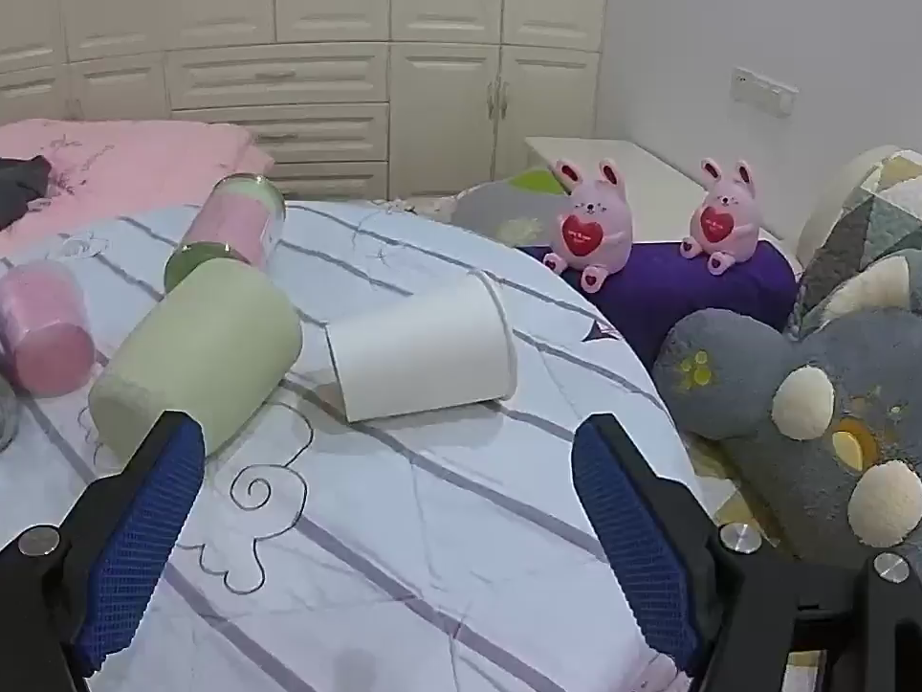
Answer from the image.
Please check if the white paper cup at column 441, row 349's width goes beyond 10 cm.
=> no
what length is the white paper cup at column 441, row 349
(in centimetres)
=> around 8.6 cm
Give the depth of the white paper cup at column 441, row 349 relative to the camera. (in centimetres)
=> around 28.5 cm
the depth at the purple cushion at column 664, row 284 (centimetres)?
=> around 74.8 cm
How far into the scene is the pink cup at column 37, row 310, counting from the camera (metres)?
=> around 0.303 m
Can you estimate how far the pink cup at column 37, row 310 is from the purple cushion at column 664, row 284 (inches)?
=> around 29.0 in
